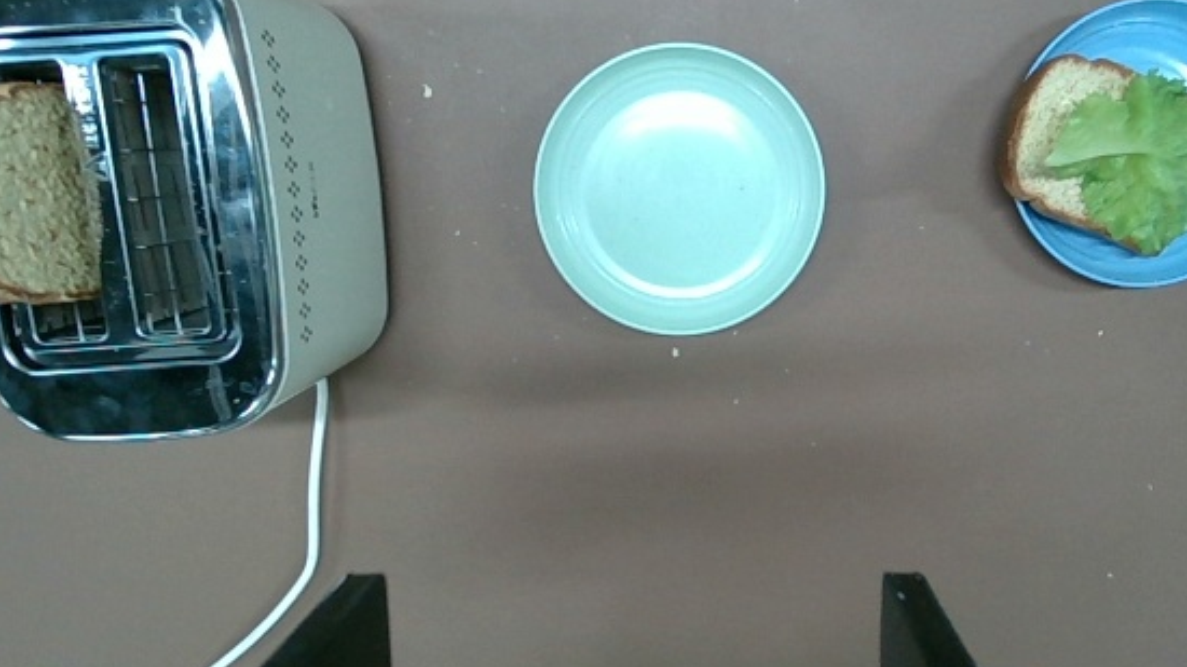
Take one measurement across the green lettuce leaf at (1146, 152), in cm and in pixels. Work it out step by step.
Actual span ≈ 10.9 cm
Edge pixels: (1110, 234), (1179, 80)
Span in the image = √((1179 − 1110)² + (234 − 80)²) = 169 px
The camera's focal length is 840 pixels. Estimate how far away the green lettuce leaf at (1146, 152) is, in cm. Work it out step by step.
Depth = focal length × actual span / span in the image = 840 × 10.9 / 169 = 54.2 cm
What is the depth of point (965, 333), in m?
0.61
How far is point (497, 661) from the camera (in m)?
0.64
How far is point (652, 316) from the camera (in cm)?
58.9
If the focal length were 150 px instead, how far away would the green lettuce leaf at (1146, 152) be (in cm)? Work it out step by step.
Depth = focal length × actual span / span in the image = 150 × 10.9 / 169 = 9.7 cm
